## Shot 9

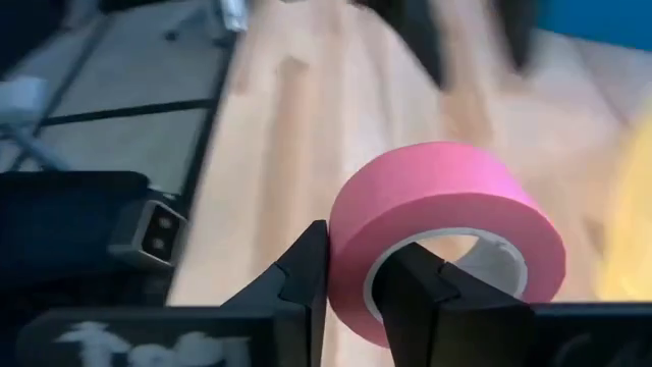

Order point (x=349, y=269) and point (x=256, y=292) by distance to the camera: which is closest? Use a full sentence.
Checking point (x=349, y=269) against point (x=256, y=292), the one with less depth is point (x=256, y=292).

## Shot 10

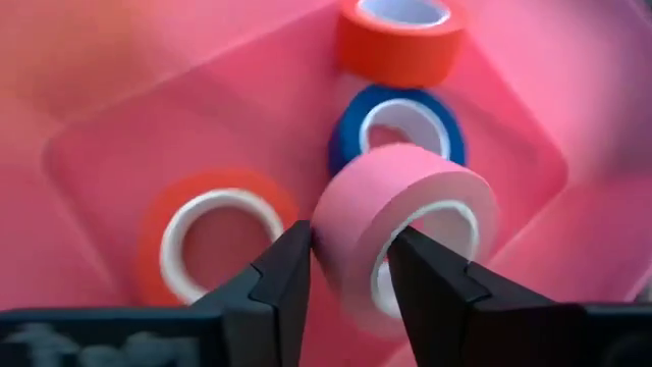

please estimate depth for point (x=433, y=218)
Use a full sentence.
The z-distance from the camera to point (x=433, y=218) is 112 millimeters.

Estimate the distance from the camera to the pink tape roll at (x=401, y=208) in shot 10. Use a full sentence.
Along the camera's viewing axis, the pink tape roll at (x=401, y=208) in shot 10 is 97 millimeters out.

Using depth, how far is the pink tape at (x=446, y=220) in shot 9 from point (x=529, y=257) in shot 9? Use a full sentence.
The 3D distance between the pink tape at (x=446, y=220) in shot 9 and point (x=529, y=257) in shot 9 comes to 27 millimeters.

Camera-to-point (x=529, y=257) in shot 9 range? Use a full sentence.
Seen from the camera, point (x=529, y=257) in shot 9 lies at a depth of 86 millimeters.

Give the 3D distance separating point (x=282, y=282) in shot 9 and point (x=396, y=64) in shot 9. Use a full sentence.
Going straight from point (x=282, y=282) in shot 9 to point (x=396, y=64) in shot 9 covers 342 millimeters.

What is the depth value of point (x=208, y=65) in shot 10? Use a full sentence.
The estimated depth of point (x=208, y=65) in shot 10 from the camera is 166 millimeters.

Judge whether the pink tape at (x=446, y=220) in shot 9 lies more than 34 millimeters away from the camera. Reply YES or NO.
YES

